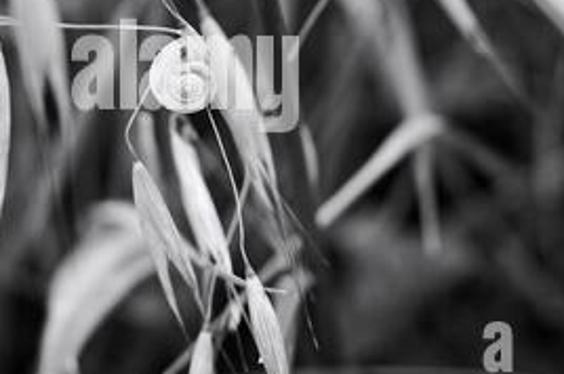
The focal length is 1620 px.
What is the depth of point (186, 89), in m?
0.246
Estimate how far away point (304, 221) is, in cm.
27.2
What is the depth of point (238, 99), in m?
0.253
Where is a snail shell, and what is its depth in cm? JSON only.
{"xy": [182, 76], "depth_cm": 24.5}
